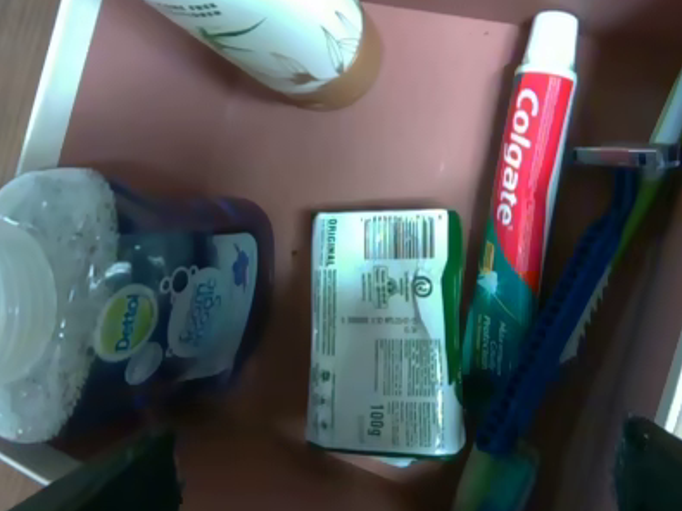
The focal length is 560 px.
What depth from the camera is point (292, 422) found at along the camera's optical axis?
240 mm

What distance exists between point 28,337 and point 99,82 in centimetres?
9.1

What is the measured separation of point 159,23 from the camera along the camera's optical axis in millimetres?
206

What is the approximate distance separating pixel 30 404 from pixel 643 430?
153mm

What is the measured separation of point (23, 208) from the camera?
153 millimetres

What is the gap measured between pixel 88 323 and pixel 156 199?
0.151 ft

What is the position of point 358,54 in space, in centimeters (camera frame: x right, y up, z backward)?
(0.7, 7.6, -21.0)

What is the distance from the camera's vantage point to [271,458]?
0.22 m

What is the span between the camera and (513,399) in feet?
0.61

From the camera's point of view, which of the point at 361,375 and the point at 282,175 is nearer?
the point at 361,375

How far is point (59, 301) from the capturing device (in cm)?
15.2

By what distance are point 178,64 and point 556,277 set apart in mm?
166

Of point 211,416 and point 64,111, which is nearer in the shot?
point 64,111

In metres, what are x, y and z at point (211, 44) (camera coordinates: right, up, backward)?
(-0.040, 0.066, -0.177)

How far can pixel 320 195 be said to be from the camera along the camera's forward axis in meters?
0.24

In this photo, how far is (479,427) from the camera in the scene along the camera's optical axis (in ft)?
0.65

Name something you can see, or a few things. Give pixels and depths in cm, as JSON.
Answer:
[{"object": "purple pump bottle", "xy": [147, 313], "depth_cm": 17.6}, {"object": "razor", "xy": [653, 144], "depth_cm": 18.3}, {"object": "pink-brown floor", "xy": [406, 130], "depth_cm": 22.8}, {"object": "blue toothbrush", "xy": [553, 328], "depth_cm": 18.4}, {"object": "green soap pack", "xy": [384, 328], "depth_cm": 19.8}, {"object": "white tube", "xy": [233, 2], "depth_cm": 15.0}]

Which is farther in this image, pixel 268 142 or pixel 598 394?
pixel 268 142
